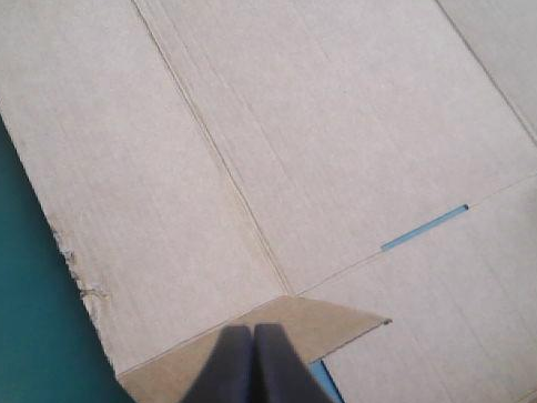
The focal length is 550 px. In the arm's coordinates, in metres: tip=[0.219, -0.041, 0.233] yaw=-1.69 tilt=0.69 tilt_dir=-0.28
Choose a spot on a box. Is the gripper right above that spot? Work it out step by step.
Box: at (342, 126)
Going straight down, the gripper lands at: (211, 384)
Gap right in the image ~ 0.078 m
Gap up in the image ~ 0.142 m
Image right, in the arm's axes = (cos(yaw), sin(yaw)) = (cos(-1.69), sin(-1.69)) = (-0.119, -0.993)
Image up, in the arm's axes = (-sin(yaw), cos(yaw)) = (0.993, -0.119)
Move = gap right * image right + gap up * image up = 0.078 * (-0.119, -0.993) + 0.142 * (0.993, -0.119) = (0.132, -0.094) m
New position = tip + move = (0.219, -0.041) + (0.132, -0.094) = (0.351, -0.135) m
Length of the move = sqrt(0.132**2 + (-0.094)**2) = 0.162 m
Lined up (within 0.02 m)? 0.162 >= 0.02, so no
